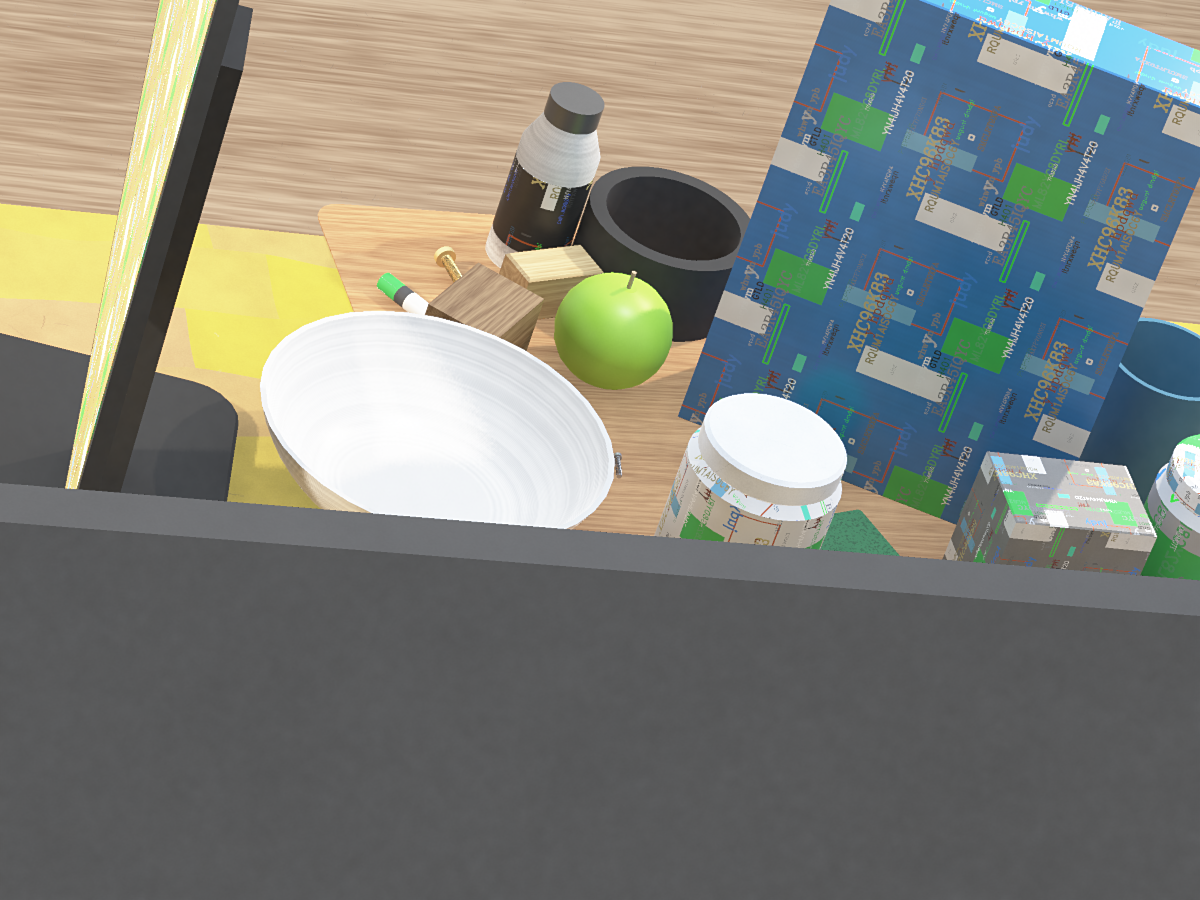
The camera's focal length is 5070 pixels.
distance camera to the battery seen at (x=401, y=294): 9 ft
measured depth of the bowl seen at (x=432, y=423): 8 ft
distance camera to the cup seen at (x=1149, y=403): 9 ft
point (x=707, y=416) distance from lens: 8 ft
camera range to point (x=650, y=177): 9 ft
camera range to point (x=556, y=411): 8 ft
shallower of point (x=774, y=103) and point (x=28, y=350): point (x=28, y=350)
